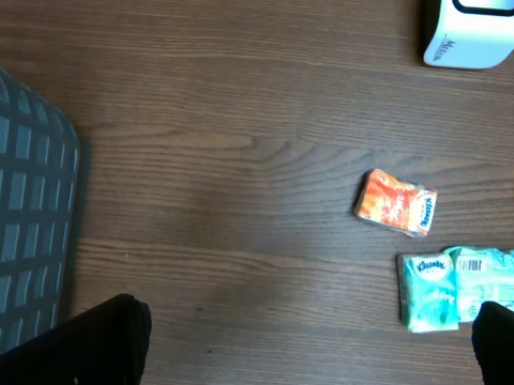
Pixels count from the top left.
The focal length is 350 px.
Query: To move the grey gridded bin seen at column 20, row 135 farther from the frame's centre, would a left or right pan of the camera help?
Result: right
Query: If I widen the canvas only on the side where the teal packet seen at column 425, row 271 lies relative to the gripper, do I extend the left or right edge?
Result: right
